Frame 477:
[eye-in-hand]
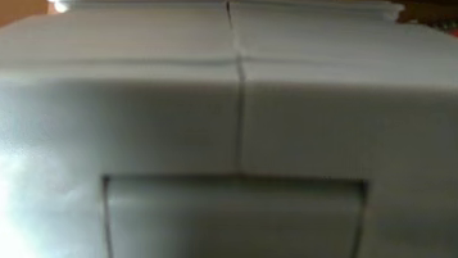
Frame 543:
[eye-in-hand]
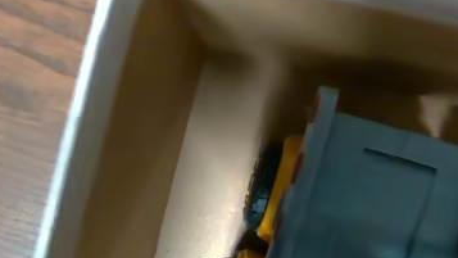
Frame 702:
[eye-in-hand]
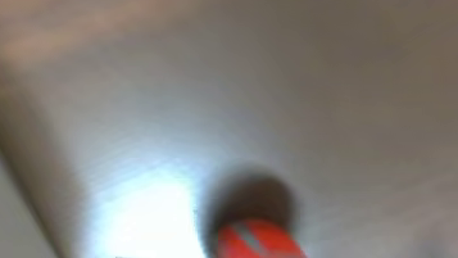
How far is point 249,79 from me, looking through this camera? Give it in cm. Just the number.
22.5
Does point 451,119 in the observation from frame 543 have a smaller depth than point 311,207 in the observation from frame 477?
no
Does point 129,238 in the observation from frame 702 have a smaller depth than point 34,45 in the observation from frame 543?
no
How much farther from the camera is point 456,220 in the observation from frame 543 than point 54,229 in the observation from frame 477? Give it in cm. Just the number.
4.7
